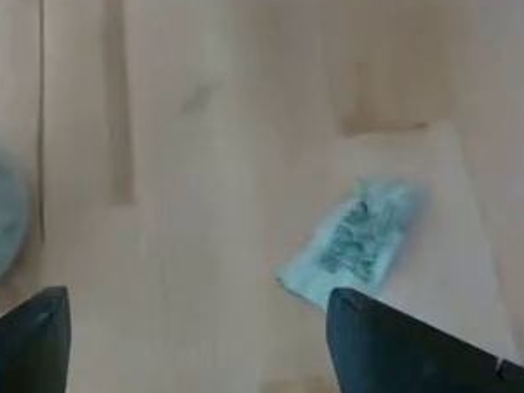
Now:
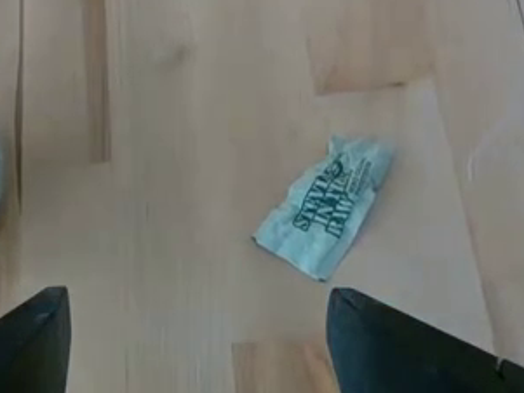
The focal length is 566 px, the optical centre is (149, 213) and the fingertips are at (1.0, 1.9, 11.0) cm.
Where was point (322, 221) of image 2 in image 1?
[349, 264]
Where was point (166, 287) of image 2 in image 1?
[191, 328]
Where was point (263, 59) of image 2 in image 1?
[286, 101]
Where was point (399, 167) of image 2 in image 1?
[425, 209]
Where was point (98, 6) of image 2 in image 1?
[118, 46]
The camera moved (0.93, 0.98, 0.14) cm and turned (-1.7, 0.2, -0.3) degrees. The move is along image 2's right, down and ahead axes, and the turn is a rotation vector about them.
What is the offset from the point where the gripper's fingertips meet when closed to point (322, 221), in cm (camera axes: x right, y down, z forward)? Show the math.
In image 1: (349, 264)
Lens distortion: small
Without the rotation = (349, 264) rotated by (1.7, -0.2, 0.3) degrees = (346, 248)
Shift in y = 248 - 221 = 27 px
Pixels from centre = 248 - 213 = 35 px
Depth = (focal length * move down - pixels from centre * move ahead) / shift = (566 * 0.98 - 35 * 0.14) / 27 = (554.68 - 4.9) / 27 = 549.78 / 27 = 20.4 cm
Right of the camera = (x - centre x) * depth / focal length = (322 - 149) * 20.4 / 566 = 6.2 cm
Down from the camera = (y - centre y) * depth / focal length = (221 - 213) * 20.4 / 566 = 0.3 cm
Offset = (right, down, depth) - fingertips = (6.2, 0.3, 20.4) - (1.0, 1.9, 11.0) = (5.2, -1.6, 9.4) cm
Between the fingers? no
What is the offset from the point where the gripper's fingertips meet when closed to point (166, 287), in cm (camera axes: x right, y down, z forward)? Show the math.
In image 1: (191, 328)
Lens distortion: small
Without the rotation = (191, 328) rotated by (1.7, -0.2, 0.3) degrees = (188, 311)
Shift in y = 311 - 287 = 24 px
Pixels from centre = 311 - 213 = 98 px
Depth = (focal length * move down - pixels from centre * move ahead) / shift = (566 * 0.98 - 98 * 0.14) / 24 = (554.68 - 13.72) / 24 = 540.96 / 24 = 22.5 cm
Right of the camera = (x - centre x) * depth / focal length = (166 - 149) * 22.5 / 566 = 0.7 cm
Down from the camera = (y - centre y) * depth / focal length = (287 - 213) * 22.5 / 566 = 2.9 cm
Offset = (right, down, depth) - fingertips = (0.7, 2.9, 22.5) - (1.0, 1.9, 11.0) = (-0.3, 1.0, 11.5) cm
Between the fingers? no
